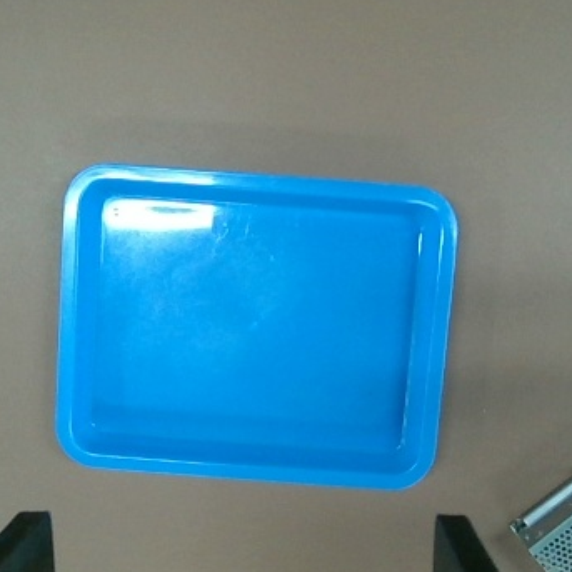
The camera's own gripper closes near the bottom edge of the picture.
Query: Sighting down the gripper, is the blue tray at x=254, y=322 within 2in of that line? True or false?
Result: True.
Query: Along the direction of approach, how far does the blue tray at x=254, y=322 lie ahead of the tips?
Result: 42.4cm.
